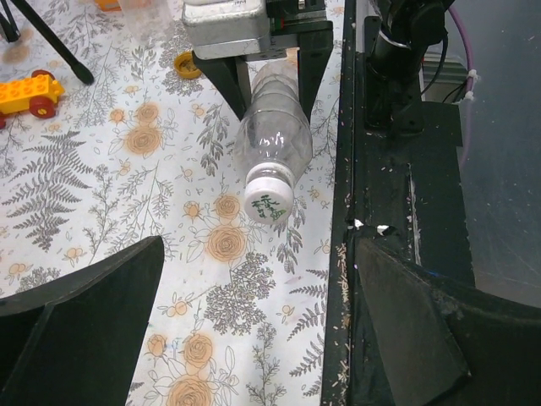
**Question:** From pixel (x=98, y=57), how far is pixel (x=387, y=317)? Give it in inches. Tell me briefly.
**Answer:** Going straight from pixel (x=98, y=57) to pixel (x=387, y=317) covers 20.3 inches.

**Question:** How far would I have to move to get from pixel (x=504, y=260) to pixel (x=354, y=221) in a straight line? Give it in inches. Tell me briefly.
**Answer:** The vector from pixel (x=504, y=260) to pixel (x=354, y=221) has a length of 6.0 inches.

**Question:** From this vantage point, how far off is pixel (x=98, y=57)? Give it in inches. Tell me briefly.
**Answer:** From where the picture was taken, pixel (x=98, y=57) is about 18.4 inches away.

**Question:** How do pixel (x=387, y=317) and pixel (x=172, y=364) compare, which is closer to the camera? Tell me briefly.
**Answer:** Between pixel (x=387, y=317) and pixel (x=172, y=364), the one closer to the camera is pixel (x=387, y=317).

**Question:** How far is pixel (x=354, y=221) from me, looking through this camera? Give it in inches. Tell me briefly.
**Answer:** Pixel (x=354, y=221) sits 14.1 inches from the camera.

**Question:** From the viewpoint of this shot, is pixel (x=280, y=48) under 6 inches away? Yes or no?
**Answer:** No

